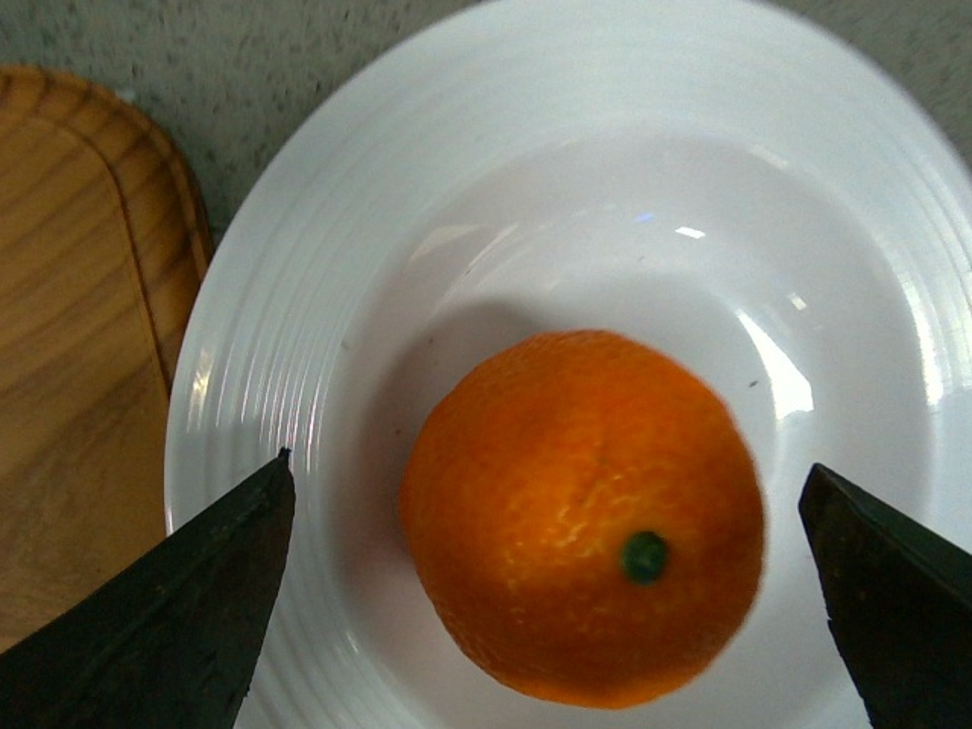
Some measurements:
[request] How far are the fingers' ends from the plate located at (x=608, y=183)? In inches, please. Answer in a sentence.
[reply] The plate located at (x=608, y=183) sits 3.3 inches from the gripper's fingertips.
[request] how far is the orange located at (x=583, y=515) off the gripper centerline, left or right? In inches, please. Answer in a sentence.
[reply] The horizontal offset in the image from the tool tip to the orange located at (x=583, y=515) is 0.2 inches to the right.
